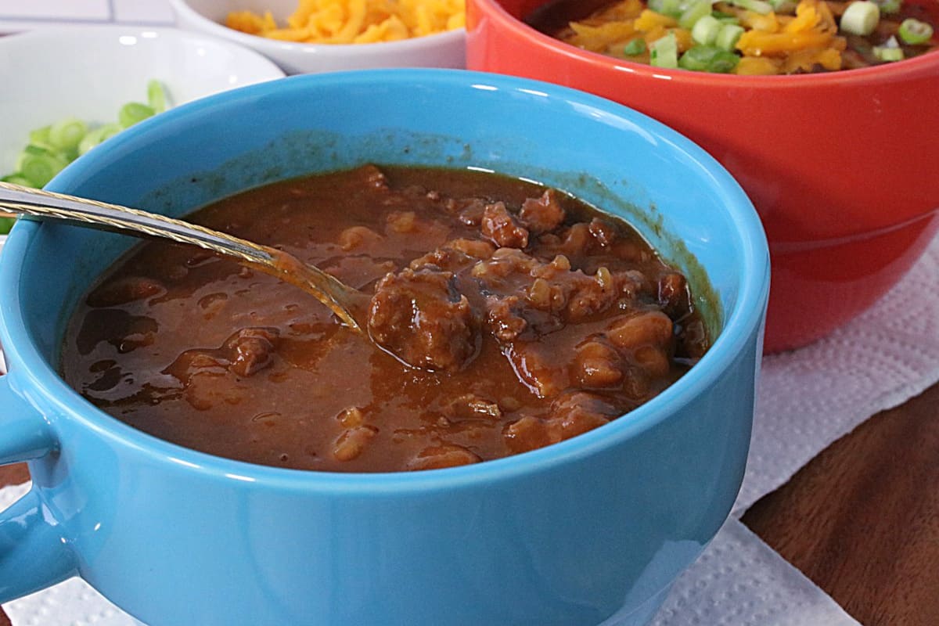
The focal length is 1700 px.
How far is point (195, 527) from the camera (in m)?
0.230
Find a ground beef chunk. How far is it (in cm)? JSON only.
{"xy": [423, 320], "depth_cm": 26.5}
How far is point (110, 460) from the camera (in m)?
0.232
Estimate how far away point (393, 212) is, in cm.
31.1
